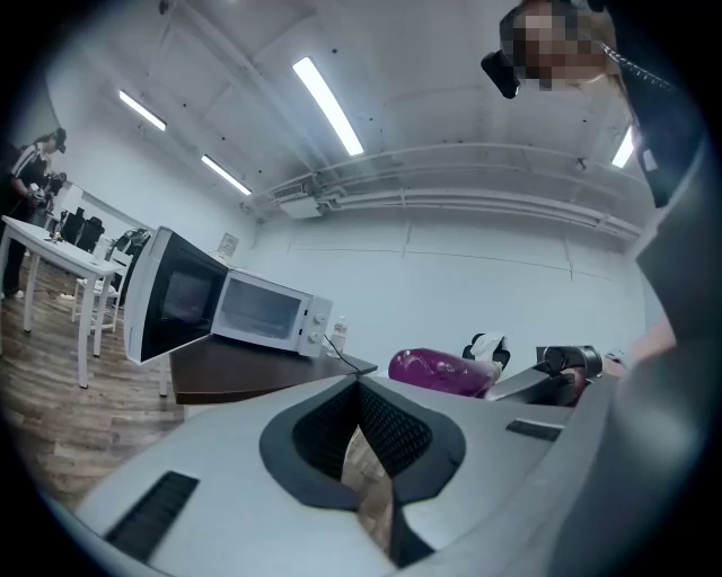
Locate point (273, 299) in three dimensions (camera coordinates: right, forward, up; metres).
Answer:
(-0.336, 0.605, -0.041)

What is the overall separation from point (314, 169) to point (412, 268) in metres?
2.50

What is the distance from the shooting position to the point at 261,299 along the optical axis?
582mm

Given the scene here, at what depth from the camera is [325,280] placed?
2.95 metres

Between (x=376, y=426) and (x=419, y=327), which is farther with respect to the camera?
(x=419, y=327)

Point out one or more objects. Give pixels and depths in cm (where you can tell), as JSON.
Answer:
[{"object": "microwave", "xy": [264, 317], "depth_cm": 59.2}, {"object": "eggplant", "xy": [434, 370]}]

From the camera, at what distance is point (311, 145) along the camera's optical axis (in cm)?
222.9

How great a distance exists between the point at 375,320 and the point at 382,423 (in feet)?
7.68

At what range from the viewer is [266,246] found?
412.4 cm

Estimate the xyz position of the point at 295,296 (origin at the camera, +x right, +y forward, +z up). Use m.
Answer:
(-0.261, 0.638, -0.033)

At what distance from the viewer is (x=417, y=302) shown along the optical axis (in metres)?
2.20

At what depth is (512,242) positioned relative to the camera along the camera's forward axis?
1.88 metres

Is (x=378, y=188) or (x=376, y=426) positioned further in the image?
(x=378, y=188)

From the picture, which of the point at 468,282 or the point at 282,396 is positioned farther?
the point at 468,282

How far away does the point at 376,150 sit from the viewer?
2.27m

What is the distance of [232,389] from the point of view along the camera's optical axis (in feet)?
0.85

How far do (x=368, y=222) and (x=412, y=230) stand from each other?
2.760ft

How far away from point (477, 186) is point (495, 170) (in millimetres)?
375
